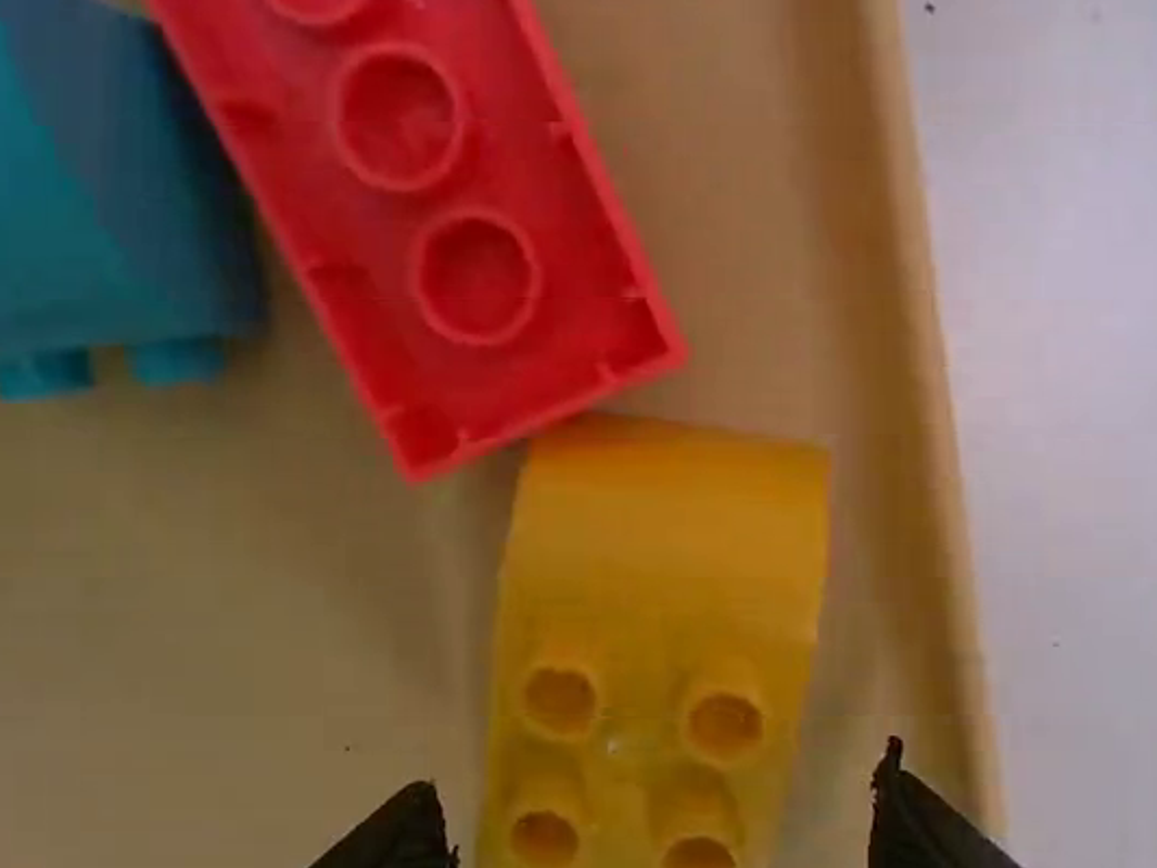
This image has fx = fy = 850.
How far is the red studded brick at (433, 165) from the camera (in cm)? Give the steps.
Actual size ≈ 3.2 cm
Edge pixels: (279, 240), (575, 98)
Size in pixels = √((575 − 279)² + (240 − 98)²) = 328 px
Depth = focal length × actual size / size in pixels = 850 × 3.2 / 328 = 8.3 cm
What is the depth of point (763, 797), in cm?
8.8
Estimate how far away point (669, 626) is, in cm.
8.3
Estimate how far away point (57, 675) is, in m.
0.115
